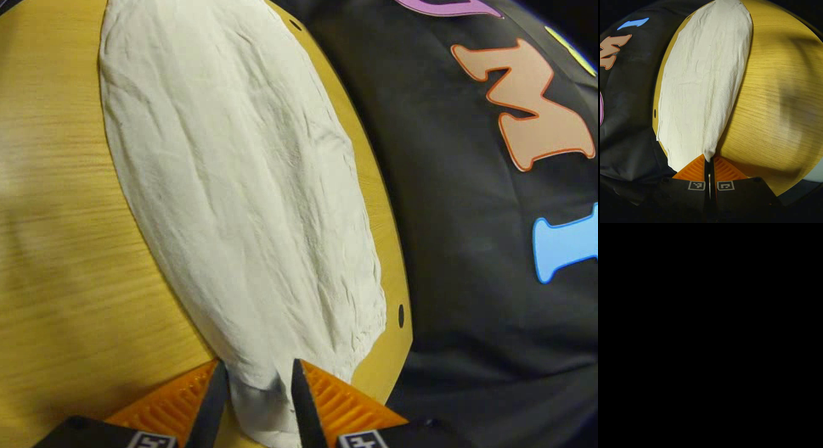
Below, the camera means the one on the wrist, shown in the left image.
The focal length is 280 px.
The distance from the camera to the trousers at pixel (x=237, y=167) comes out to 0.16 m.
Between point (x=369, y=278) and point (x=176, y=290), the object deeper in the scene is point (x=369, y=278).
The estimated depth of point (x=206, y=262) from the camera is 0.13 m.
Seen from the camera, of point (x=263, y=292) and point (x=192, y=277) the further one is point (x=263, y=292).
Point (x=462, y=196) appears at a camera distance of 0.55 m.
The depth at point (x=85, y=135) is 0.09 m.
